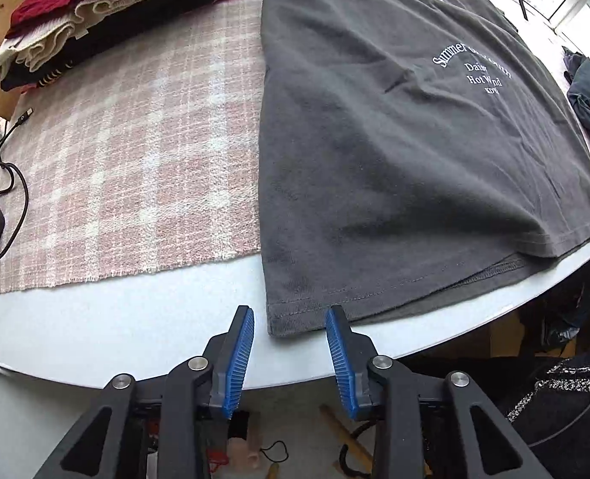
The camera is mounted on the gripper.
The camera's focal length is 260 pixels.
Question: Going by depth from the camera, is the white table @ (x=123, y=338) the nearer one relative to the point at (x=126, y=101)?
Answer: Yes

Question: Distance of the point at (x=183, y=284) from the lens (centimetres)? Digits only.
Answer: 15

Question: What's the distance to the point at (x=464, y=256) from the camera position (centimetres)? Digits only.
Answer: 16

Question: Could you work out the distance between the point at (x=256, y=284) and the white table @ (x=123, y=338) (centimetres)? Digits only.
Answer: 10

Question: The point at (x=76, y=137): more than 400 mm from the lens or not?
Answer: No

